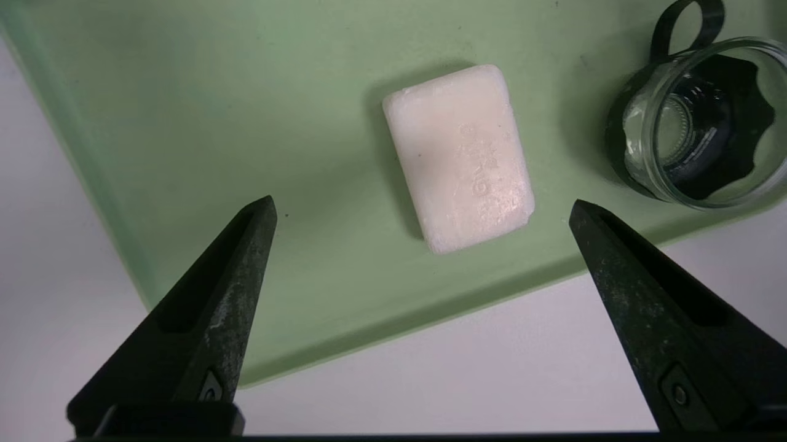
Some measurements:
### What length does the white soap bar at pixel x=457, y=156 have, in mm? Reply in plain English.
The span of the white soap bar at pixel x=457, y=156 along its longest direction is 84 millimeters.

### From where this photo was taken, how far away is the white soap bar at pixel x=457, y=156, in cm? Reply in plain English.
The estimated depth of the white soap bar at pixel x=457, y=156 from the camera is 19.4 centimeters.

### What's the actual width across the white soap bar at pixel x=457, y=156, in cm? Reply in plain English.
For the white soap bar at pixel x=457, y=156, the width is 5.9 centimeters.

